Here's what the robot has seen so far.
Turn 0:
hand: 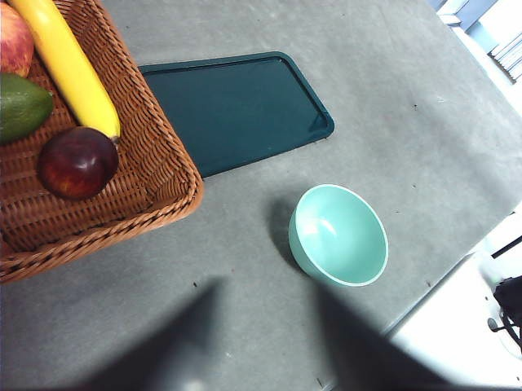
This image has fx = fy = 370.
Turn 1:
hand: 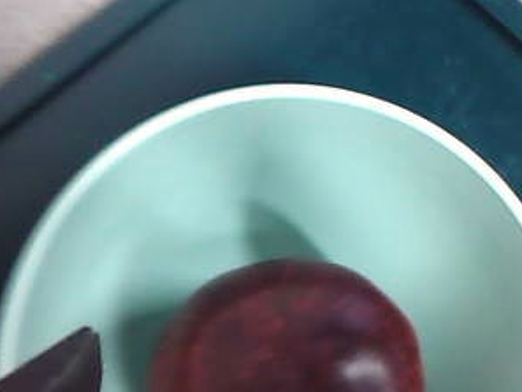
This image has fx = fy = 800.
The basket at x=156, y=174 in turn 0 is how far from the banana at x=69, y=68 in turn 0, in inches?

It's about 5.1 inches.

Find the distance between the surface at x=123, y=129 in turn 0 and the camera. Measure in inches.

It's 15.4 inches away.

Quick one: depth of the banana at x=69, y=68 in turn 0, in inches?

Roughly 14.2 inches.

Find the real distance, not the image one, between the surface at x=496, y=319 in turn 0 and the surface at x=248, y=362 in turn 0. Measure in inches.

They're about 15.0 inches apart.

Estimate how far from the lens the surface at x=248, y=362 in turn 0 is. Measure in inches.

It's roughly 14.0 inches from the lens.

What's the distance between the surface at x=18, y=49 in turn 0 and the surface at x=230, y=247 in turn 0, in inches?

Roughly 10.7 inches.

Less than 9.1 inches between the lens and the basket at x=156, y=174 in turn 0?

nope

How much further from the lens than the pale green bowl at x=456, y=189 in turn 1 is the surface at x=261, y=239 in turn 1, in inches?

It's 1.5 inches deeper.

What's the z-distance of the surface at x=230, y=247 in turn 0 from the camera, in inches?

Close to 15.9 inches.

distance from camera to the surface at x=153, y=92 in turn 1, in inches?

Roughly 9.5 inches.

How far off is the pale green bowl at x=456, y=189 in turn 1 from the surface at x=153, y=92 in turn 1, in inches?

That's roughly 3.8 inches.

